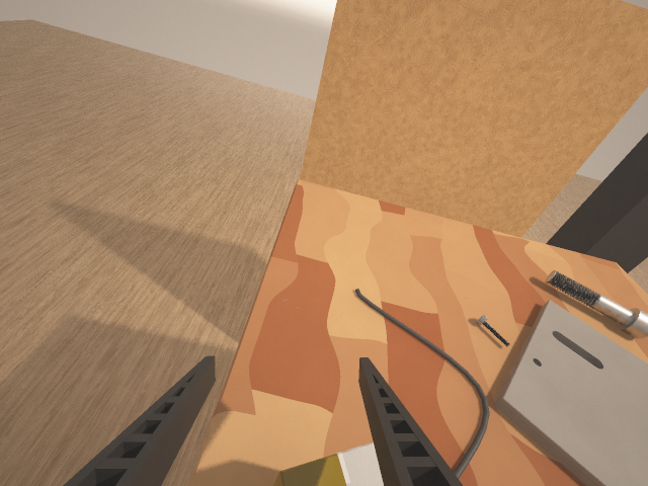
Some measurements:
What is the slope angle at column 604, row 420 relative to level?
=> 0 deg
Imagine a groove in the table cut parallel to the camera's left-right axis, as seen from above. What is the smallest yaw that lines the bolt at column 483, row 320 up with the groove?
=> 57 deg
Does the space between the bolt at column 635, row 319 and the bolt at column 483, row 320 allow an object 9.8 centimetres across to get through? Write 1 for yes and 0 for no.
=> 1
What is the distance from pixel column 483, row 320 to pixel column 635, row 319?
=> 20.0 centimetres
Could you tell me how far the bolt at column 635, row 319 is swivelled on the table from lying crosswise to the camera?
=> 37 deg
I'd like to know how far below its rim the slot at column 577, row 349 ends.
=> 0.8 centimetres
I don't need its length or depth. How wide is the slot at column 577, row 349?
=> 1.4 centimetres
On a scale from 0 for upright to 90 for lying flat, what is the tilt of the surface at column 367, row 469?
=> 90 deg
